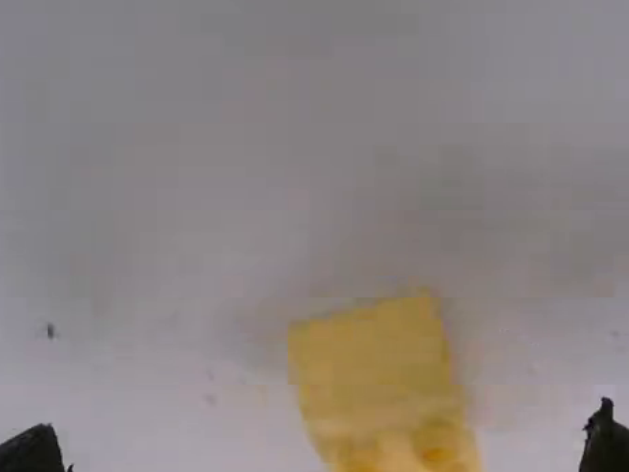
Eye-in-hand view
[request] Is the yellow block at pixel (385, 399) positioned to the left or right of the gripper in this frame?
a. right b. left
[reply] a. right
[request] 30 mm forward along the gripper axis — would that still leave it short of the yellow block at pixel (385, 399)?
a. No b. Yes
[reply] a. No
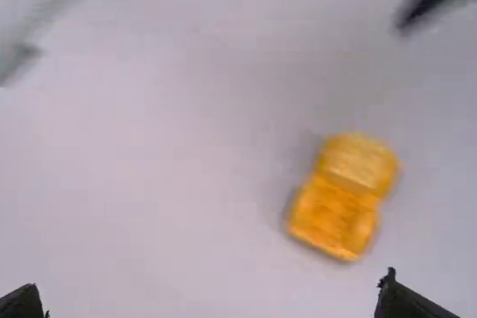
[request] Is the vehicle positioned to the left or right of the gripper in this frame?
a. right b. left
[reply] a. right
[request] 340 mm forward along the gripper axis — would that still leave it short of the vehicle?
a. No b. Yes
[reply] a. No
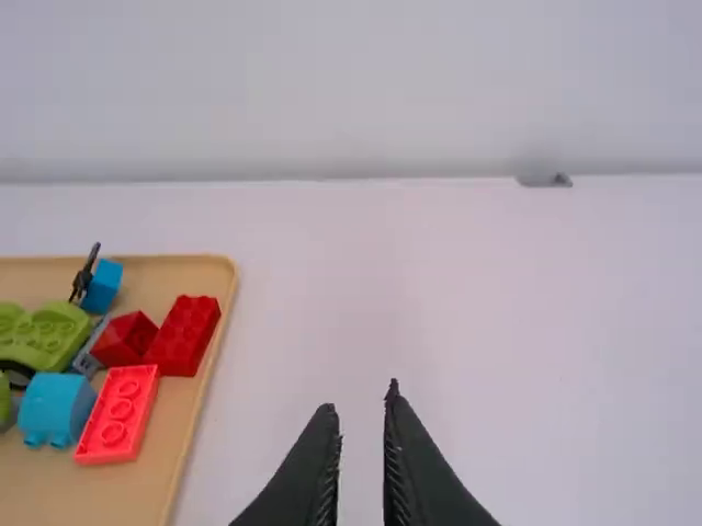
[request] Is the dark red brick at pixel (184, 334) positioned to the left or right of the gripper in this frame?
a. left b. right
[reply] a. left
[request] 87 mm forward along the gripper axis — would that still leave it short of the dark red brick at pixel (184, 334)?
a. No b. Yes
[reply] b. Yes
